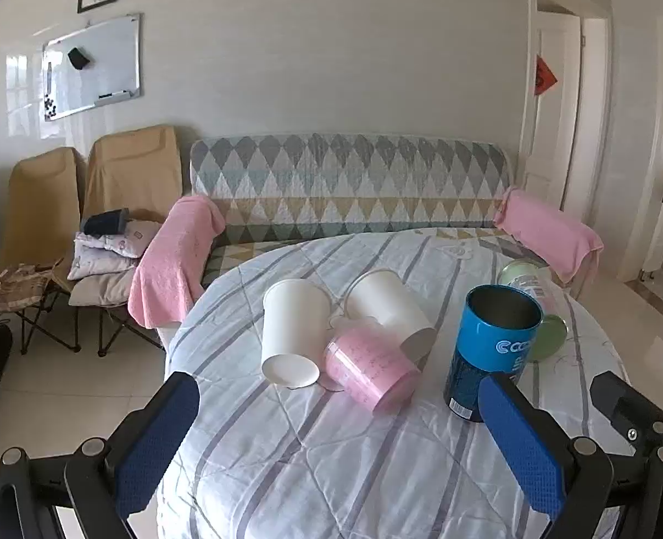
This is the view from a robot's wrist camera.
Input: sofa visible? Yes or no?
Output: yes
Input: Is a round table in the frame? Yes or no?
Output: yes
